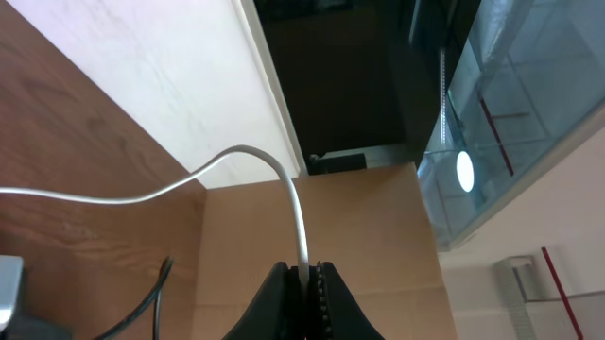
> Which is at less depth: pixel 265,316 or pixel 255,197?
pixel 265,316
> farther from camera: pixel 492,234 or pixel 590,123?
pixel 492,234
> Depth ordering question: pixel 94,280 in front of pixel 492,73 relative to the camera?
yes
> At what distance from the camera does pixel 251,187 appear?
1130mm
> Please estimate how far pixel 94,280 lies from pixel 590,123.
1404mm
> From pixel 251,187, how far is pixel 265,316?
1083mm
